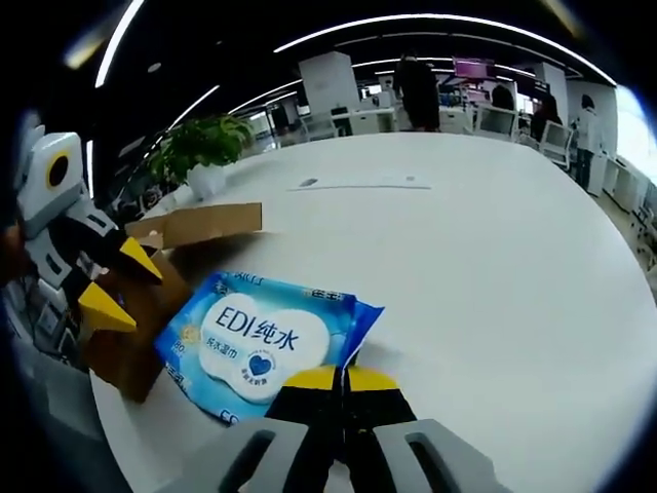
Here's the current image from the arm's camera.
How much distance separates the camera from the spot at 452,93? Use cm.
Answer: ~329.7 centimetres
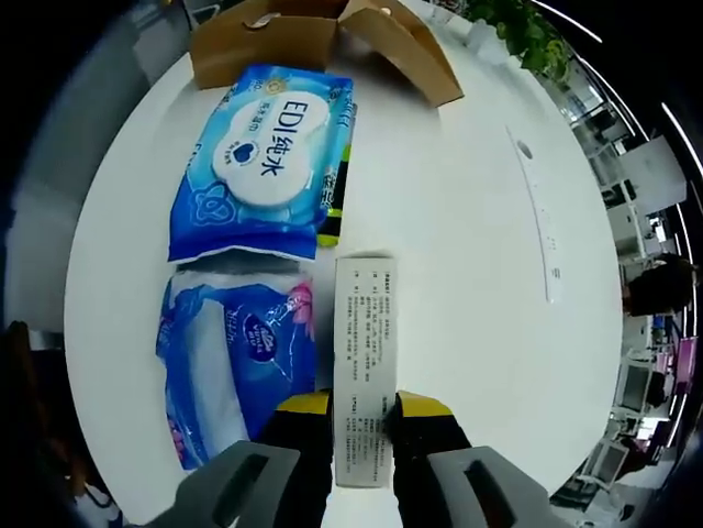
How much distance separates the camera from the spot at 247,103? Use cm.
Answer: ~12.7 centimetres
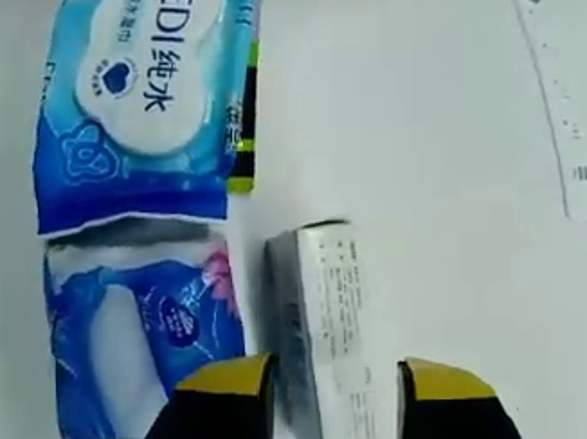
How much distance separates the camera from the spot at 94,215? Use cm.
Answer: ~15.7 centimetres
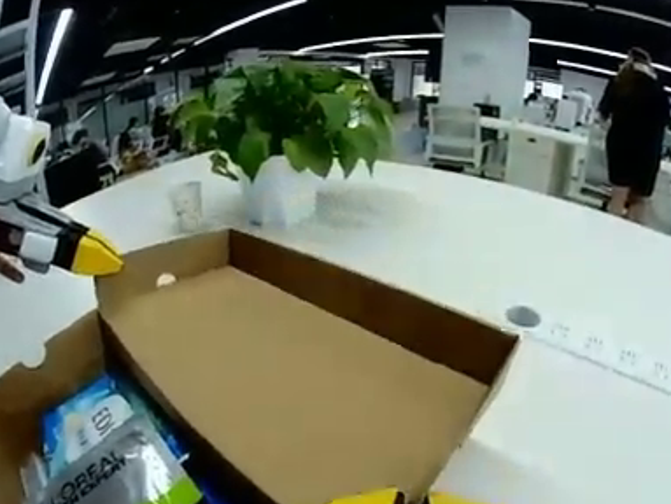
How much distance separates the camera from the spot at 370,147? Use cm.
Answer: ~58.2 centimetres
